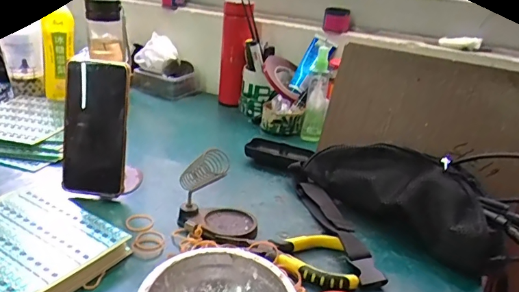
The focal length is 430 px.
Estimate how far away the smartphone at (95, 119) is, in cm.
53.5
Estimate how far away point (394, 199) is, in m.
0.51
